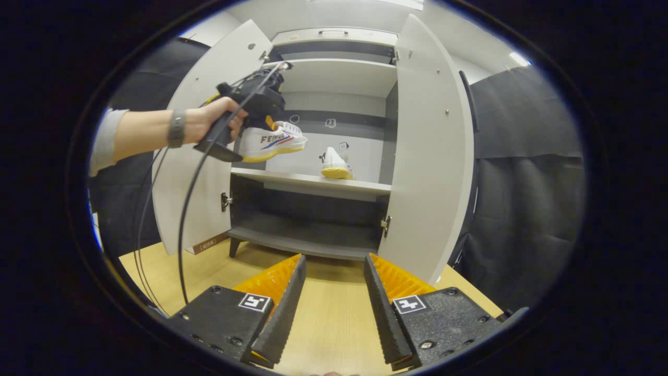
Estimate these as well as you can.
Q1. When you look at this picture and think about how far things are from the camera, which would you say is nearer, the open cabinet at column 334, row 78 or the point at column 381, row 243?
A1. The point at column 381, row 243

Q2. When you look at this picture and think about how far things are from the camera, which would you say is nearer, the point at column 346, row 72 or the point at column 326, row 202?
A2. The point at column 346, row 72

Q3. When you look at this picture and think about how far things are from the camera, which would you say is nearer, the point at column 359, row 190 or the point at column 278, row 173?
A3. The point at column 278, row 173

